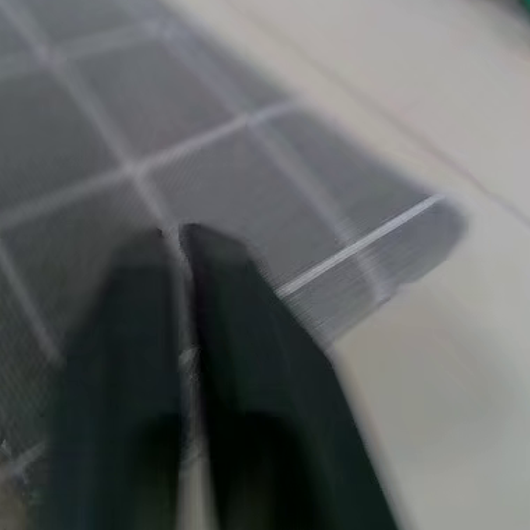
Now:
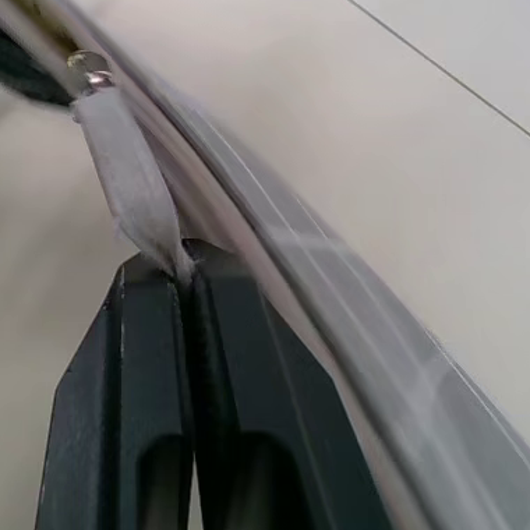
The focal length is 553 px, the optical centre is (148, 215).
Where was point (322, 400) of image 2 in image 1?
on the gripper
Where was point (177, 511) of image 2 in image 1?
on the gripper
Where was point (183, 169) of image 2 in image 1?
moved
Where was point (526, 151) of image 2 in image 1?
[325, 89]
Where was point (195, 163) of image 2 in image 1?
moved
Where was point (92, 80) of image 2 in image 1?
moved
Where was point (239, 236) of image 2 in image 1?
moved
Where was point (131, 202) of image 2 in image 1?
moved
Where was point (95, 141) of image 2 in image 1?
moved
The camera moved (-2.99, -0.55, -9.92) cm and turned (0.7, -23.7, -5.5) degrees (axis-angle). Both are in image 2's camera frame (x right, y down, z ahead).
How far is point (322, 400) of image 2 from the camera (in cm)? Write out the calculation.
In image 1: it moves with the camera, so can't triangulate
Depth by eye ≈ 6.3 cm
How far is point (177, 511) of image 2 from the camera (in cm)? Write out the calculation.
In image 1: it moves with the camera, so can't triangulate
Depth by eye ≈ 6.2 cm
